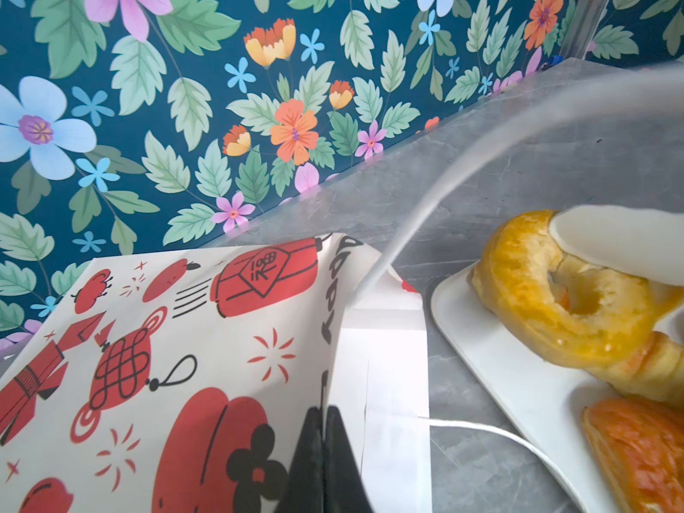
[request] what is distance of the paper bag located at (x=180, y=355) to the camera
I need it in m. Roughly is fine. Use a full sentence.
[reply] The range from the camera to the paper bag located at (x=180, y=355) is 0.15 metres.
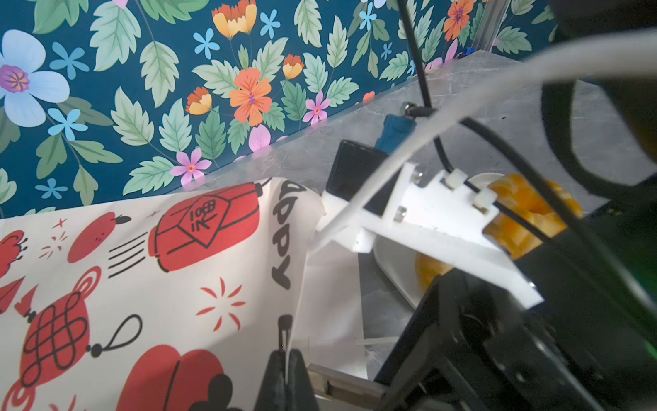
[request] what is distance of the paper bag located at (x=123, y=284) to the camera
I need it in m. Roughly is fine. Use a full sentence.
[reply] The range from the camera to the paper bag located at (x=123, y=284) is 0.14 metres.
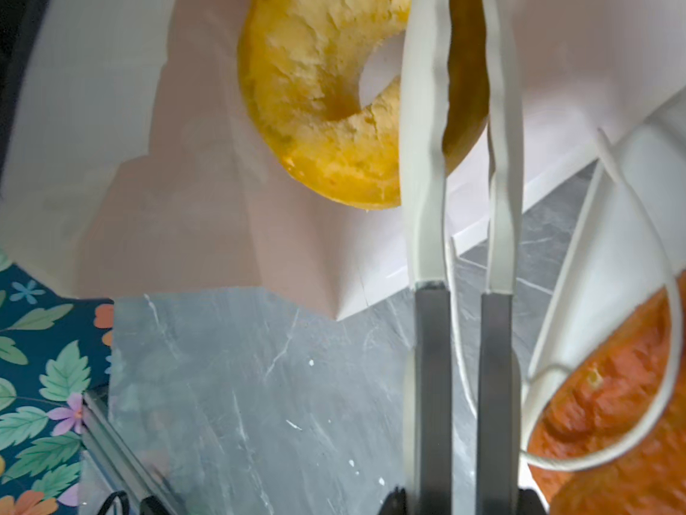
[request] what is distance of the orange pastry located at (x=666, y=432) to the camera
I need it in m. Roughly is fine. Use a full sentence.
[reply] The range from the camera to the orange pastry located at (x=666, y=432) is 0.10 metres.
